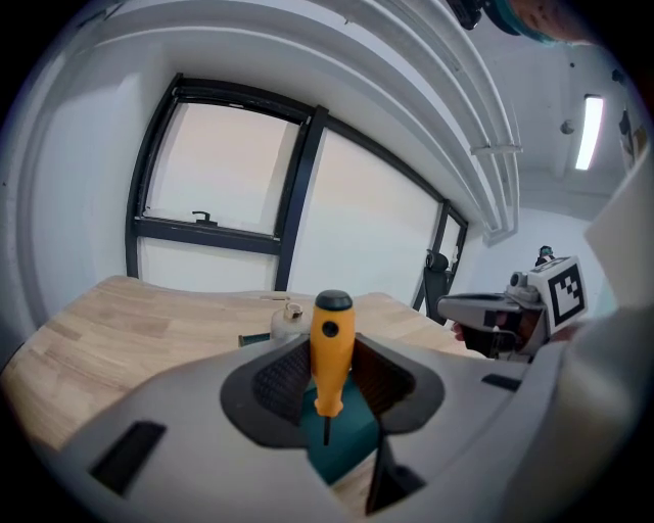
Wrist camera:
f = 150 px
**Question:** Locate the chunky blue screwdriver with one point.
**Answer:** no chunky blue screwdriver in view

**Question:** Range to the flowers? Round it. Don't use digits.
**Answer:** flowers not found

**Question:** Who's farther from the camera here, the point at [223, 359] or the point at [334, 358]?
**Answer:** the point at [334, 358]

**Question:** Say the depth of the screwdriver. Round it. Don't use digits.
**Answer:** nine centimetres

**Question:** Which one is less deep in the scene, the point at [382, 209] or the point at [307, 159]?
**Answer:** the point at [307, 159]

